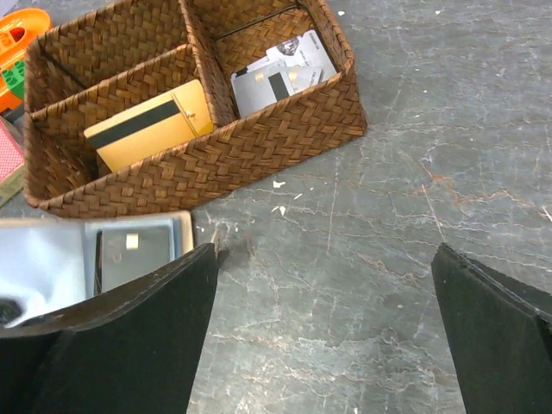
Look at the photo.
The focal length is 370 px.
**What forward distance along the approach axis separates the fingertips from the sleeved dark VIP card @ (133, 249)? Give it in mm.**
About 77 mm.

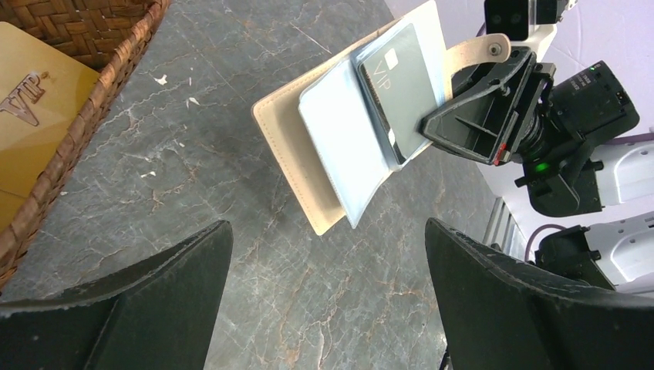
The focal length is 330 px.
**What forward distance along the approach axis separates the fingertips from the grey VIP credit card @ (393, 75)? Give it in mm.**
About 116 mm.

